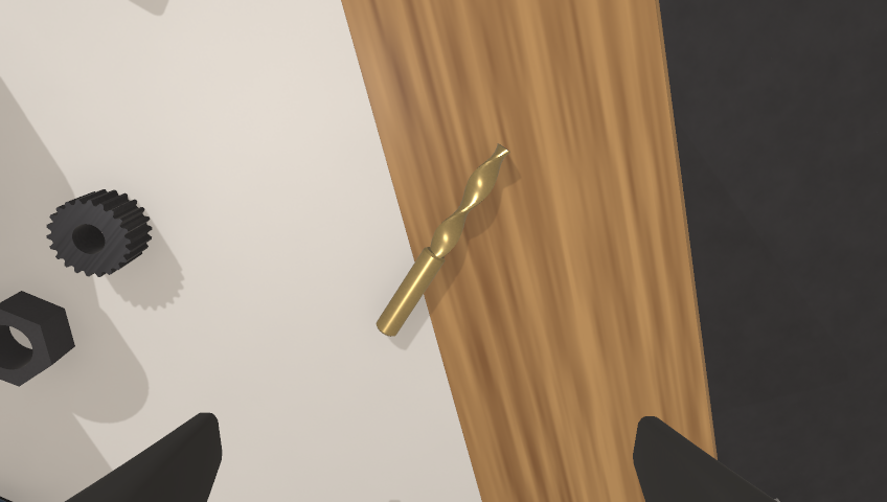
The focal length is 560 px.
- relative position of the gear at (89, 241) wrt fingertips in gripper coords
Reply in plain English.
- In the end effector's own frame, reaching the gear at (89, 241) takes a move of 10.9 cm to the left, 3.3 cm up and 5.7 cm forward.
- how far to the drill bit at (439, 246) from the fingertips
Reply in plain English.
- The drill bit at (439, 246) sits 6.8 cm from the gripper's fingertips.
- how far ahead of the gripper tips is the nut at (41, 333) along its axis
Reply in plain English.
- For the fingertips to be even with the nut at (41, 333), the arm must advance 5.0 cm.
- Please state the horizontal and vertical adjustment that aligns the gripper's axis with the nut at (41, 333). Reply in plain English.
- Aiming the tool tip at the nut at (41, 333) without moving forward requires 12.7 cm to the left and 0.3 cm up.
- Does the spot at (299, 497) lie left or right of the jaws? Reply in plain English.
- To line up with the spot at (299, 497), the gripper must shift left.
